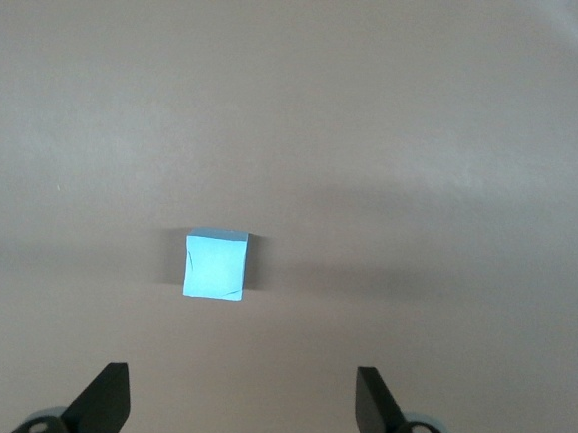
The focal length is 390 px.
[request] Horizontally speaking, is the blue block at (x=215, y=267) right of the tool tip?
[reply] no
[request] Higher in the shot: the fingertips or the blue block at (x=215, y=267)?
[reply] the blue block at (x=215, y=267)
